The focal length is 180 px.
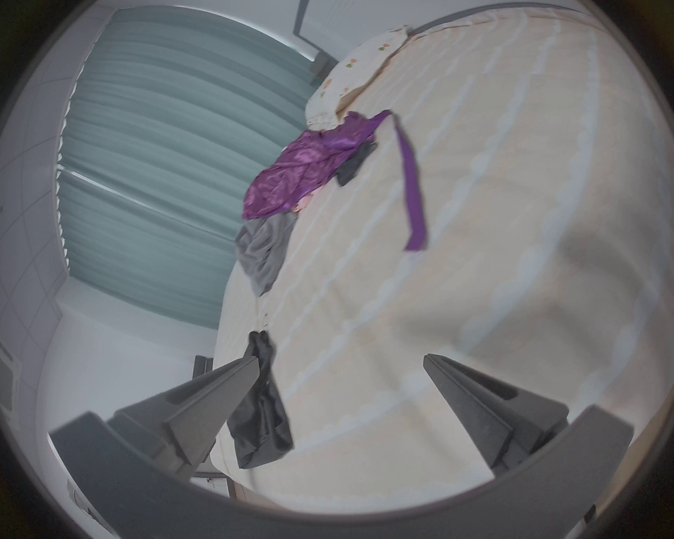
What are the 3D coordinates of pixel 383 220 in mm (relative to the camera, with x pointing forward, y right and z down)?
(192, 51, -53)

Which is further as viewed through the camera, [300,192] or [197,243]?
[197,243]

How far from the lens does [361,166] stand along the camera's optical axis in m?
0.27

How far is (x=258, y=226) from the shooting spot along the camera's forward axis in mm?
415

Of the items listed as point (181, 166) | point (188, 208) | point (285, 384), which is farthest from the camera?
point (188, 208)

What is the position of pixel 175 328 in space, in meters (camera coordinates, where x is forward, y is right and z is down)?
(1.951, -2.256, 0.817)

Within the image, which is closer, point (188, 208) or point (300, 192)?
point (300, 192)

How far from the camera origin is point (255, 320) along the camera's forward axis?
0.45 meters

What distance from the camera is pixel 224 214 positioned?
1458mm

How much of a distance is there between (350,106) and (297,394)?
711mm

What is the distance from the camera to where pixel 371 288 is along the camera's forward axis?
0.17 m

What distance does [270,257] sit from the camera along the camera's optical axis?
15.55 inches

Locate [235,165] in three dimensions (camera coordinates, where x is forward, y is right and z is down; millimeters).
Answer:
(1229, -817, -843)

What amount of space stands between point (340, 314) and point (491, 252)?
0.503ft

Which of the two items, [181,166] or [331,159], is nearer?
[331,159]

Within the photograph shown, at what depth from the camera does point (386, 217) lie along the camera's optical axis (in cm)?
18.9

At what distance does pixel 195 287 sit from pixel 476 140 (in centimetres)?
253.2

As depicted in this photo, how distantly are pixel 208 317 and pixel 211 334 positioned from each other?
0.994ft

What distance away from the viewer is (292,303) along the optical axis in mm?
301

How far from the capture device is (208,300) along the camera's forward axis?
2.02 meters

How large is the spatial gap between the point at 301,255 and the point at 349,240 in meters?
0.14

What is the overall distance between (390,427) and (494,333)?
10.1 centimetres

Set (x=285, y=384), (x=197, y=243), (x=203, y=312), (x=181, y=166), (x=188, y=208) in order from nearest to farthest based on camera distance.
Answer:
(x=285, y=384)
(x=181, y=166)
(x=188, y=208)
(x=197, y=243)
(x=203, y=312)
